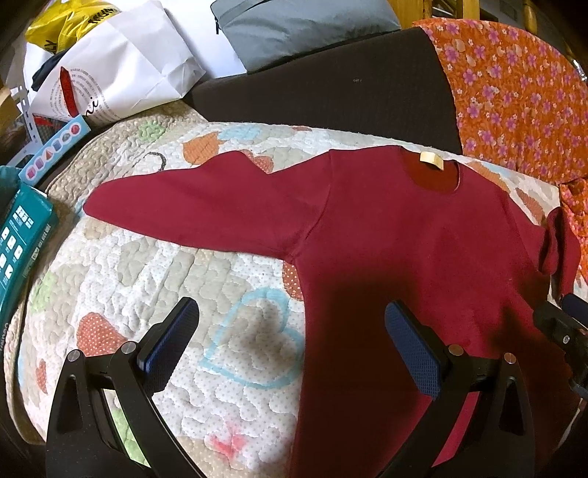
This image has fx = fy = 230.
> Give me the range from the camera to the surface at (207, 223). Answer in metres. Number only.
0.242
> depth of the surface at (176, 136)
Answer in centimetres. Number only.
40.6
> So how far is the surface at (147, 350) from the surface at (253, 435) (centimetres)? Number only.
12.7
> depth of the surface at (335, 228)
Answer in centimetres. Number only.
22.5
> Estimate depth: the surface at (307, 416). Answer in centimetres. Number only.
13.0
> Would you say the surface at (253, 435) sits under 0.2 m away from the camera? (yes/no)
Yes.
